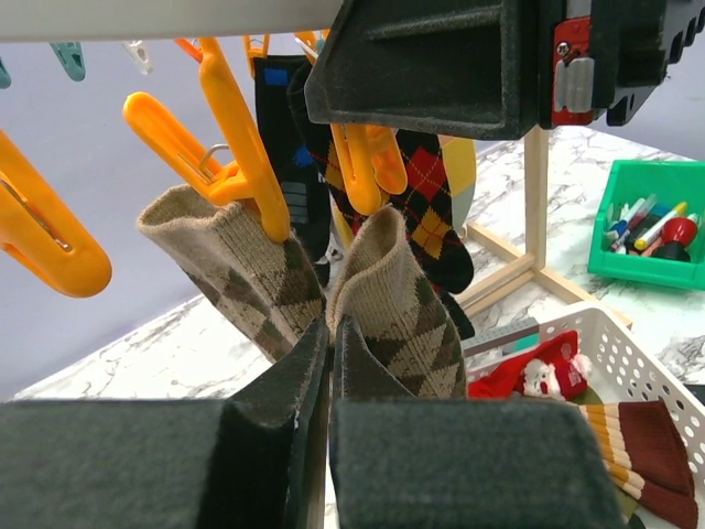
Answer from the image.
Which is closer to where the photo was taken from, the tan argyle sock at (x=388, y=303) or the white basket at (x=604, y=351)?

the tan argyle sock

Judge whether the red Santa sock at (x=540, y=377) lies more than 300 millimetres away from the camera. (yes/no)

yes

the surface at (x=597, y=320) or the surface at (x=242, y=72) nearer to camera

the surface at (x=597, y=320)

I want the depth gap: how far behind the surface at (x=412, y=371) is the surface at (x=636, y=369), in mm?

about 209 millimetres

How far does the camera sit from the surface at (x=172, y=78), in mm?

about 581 millimetres

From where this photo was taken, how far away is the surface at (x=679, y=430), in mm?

about 352 millimetres

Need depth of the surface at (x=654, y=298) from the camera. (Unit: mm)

about 507 millimetres

